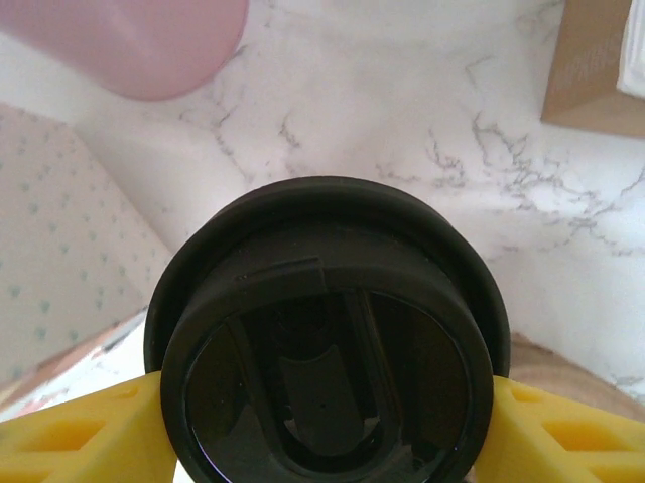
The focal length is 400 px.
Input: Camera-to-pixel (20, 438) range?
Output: 65 millimetres
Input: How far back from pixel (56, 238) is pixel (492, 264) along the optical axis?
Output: 72 millimetres
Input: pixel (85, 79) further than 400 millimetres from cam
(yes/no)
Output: no
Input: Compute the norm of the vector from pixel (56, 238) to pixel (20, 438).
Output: 99 millimetres
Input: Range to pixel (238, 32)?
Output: 201 millimetres
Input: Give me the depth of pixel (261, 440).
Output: 85 millimetres
